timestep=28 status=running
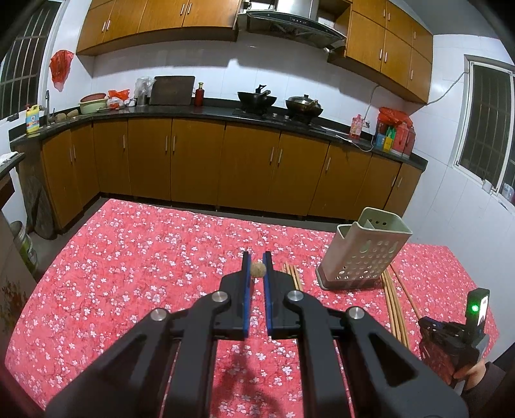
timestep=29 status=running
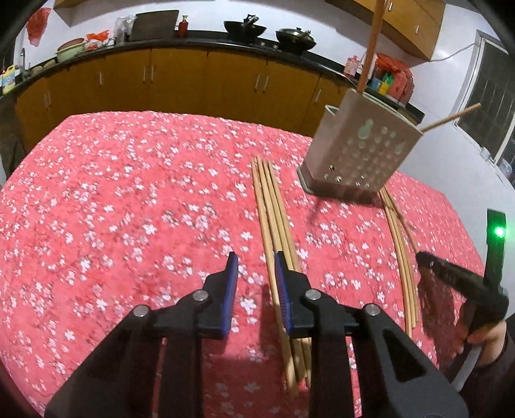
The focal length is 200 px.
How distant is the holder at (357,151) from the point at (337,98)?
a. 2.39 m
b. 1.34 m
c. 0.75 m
b.
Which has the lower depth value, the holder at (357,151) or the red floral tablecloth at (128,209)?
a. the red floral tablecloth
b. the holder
a.
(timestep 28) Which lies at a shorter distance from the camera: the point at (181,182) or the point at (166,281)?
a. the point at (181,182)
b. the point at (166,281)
b.
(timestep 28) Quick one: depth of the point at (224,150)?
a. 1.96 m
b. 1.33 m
b.
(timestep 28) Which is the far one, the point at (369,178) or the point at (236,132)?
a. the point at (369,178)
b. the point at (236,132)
a.
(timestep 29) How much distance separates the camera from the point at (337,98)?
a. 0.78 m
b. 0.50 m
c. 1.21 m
c.
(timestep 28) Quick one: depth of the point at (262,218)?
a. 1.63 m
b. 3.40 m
a.
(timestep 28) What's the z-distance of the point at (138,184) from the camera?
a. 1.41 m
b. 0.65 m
a.
